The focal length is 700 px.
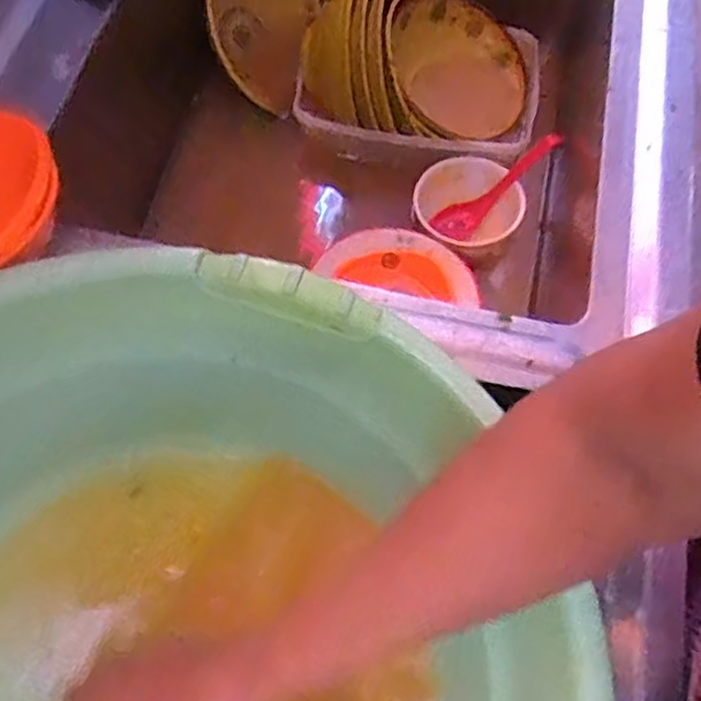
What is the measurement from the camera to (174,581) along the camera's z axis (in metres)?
0.52

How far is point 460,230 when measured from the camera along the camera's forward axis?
758 millimetres

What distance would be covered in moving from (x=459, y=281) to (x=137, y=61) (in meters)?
0.40

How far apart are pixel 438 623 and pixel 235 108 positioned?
2.026 ft

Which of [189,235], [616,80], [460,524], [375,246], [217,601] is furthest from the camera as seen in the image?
[189,235]

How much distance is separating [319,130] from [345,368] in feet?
1.20

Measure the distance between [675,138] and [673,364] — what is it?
36.1cm

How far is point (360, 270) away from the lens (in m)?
0.70

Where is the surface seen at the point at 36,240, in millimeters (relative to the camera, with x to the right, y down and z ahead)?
(-193, -68, 433)

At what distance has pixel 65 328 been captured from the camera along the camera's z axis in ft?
1.44

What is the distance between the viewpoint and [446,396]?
1.392ft

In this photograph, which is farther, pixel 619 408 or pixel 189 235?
pixel 189 235

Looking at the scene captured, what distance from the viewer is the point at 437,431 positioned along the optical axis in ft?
1.46

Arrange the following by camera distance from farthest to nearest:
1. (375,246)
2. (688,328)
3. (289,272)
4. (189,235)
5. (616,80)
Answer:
(189,235) → (375,246) → (616,80) → (289,272) → (688,328)

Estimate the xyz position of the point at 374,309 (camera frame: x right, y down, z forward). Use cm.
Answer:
(1.5, -2.5, 43.3)

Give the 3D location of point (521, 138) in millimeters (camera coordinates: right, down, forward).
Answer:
(177, -218, 726)

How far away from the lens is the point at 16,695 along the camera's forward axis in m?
0.50

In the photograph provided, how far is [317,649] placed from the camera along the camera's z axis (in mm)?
403

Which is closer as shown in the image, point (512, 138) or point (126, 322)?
point (126, 322)

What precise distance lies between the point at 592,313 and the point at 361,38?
0.37 m

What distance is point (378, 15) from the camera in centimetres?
68.5
